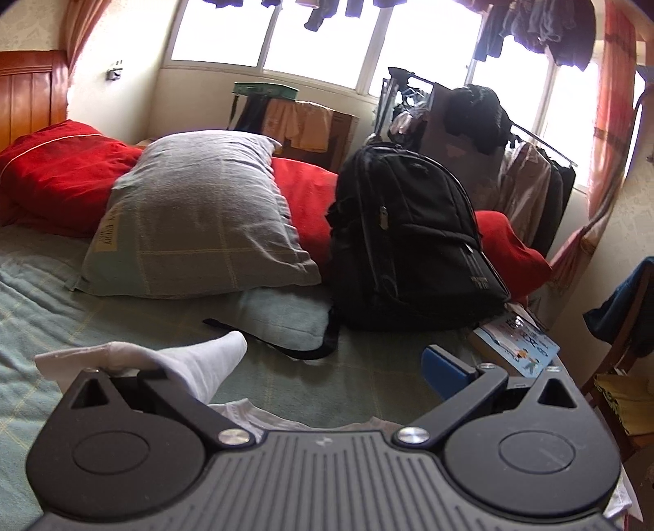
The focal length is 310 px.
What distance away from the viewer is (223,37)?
1.711 m

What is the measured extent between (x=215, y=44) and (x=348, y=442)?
2.603 m

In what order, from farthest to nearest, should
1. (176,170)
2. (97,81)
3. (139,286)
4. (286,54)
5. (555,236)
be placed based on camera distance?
(286,54), (555,236), (97,81), (176,170), (139,286)

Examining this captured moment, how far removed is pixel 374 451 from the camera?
0.056 meters

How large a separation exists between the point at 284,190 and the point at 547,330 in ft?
6.124

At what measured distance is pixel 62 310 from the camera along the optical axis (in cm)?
36.8

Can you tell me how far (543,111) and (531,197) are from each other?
4.410 feet

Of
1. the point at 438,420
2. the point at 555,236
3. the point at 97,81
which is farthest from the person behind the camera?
the point at 555,236

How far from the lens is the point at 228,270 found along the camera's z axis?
0.490 m

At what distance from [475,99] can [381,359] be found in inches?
59.11

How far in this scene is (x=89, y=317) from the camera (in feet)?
1.256

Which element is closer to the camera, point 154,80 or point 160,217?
point 160,217

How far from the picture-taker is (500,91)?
1909 millimetres

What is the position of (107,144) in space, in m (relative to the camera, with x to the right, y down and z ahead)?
(-0.727, -0.439, 0.763)

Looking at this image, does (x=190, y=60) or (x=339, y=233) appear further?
(x=190, y=60)

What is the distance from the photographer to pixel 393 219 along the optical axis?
0.493 metres

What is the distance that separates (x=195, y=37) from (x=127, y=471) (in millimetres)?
2685

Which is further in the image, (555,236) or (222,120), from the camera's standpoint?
(222,120)

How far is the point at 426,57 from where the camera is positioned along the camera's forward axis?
1857 mm

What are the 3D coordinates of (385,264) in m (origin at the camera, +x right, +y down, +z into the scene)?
(0.093, -0.016, 0.456)

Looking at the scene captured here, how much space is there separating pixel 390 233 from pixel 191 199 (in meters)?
0.361

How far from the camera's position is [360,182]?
53.5cm

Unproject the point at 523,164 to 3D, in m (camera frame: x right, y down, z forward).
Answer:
(1.214, -0.673, 1.477)
